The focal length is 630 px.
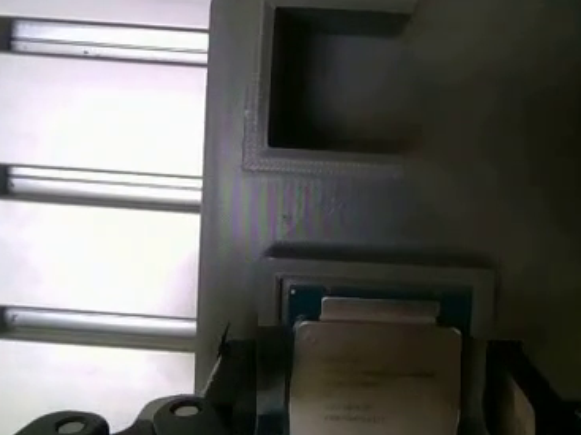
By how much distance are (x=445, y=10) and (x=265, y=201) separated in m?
0.068

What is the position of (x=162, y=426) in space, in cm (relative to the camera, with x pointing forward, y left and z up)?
(10.6, 2.1, -3.4)

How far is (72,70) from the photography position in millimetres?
168

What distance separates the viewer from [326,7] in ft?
0.404

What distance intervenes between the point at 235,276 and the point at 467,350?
0.062 m

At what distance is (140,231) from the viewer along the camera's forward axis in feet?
0.574

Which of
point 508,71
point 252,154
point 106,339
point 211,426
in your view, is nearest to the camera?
point 211,426

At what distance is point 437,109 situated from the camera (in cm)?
15.9

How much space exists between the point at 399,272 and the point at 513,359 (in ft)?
0.108

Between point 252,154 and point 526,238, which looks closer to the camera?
point 252,154

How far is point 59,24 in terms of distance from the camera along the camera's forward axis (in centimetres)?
16.7

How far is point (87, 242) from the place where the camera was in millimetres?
176

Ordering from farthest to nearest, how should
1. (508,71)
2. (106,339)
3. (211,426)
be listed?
(106,339) → (508,71) → (211,426)

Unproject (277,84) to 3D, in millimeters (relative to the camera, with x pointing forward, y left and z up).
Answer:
(141, 3, 30)

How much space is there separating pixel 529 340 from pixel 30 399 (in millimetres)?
140

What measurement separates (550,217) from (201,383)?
4.07 inches

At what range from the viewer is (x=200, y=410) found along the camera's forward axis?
11.2 cm

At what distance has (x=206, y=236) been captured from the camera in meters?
0.167

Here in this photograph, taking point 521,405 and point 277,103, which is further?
point 277,103

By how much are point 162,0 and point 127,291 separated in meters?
0.080

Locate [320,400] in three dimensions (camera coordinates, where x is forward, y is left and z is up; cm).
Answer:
(15.8, -0.8, -4.5)

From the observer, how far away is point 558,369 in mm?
169
